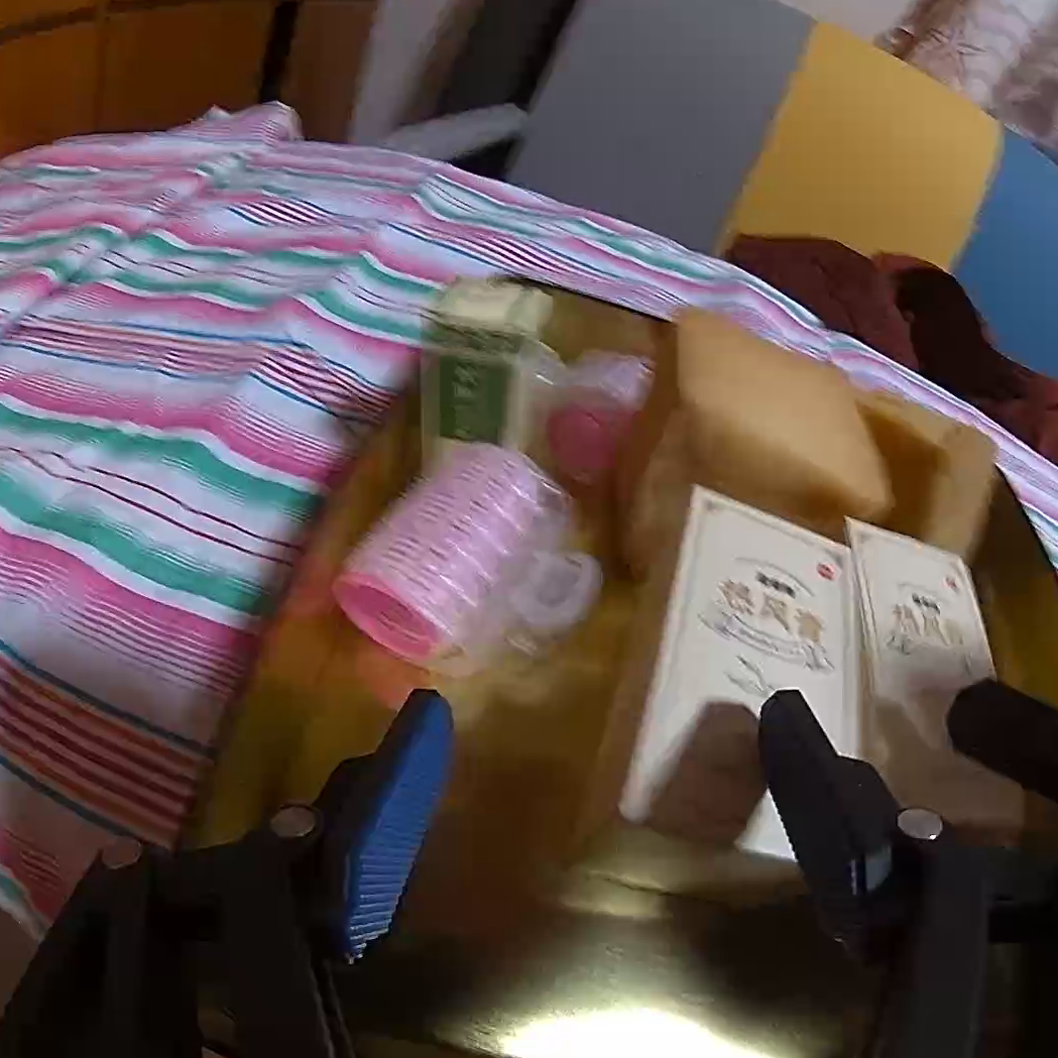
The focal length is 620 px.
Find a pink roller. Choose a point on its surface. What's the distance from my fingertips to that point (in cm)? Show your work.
Where the fingertips would meet: at (602, 696), depth ~ 13.1 cm
Pink roller: at (418, 578), depth ~ 14.9 cm
Ahead = object depth - fingertip depth = 14.9 - 13.1 = 1.8 cm
Right of the fingertips ~ -4.6 cm
Down from the fingertips ~ -2.4 cm
Straight-line distance = sqrt(ahead**2 + right**2 + down**2) = sqrt(1.8**2 + (-4.6)**2 + (-2.4)**2) = 5.5 cm
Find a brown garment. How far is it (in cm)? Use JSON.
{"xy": [906, 310], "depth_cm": 69.2}
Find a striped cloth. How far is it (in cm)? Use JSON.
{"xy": [143, 442], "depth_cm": 18.3}
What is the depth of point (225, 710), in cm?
13.9
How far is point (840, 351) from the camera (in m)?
0.451
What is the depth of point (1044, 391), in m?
0.605
